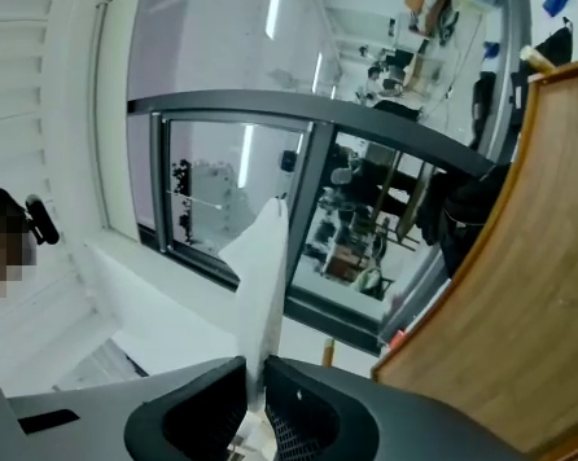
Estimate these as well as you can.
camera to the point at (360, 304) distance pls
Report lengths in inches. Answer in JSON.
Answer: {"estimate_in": 42.2}
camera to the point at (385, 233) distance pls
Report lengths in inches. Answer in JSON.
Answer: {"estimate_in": 34.6}
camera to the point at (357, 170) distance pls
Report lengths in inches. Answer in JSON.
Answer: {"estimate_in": 31.5}
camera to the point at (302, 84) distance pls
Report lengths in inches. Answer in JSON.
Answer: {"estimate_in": 28.0}
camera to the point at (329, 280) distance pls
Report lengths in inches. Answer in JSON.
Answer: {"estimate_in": 42.1}
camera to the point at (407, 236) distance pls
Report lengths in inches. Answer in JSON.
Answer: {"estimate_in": 33.6}
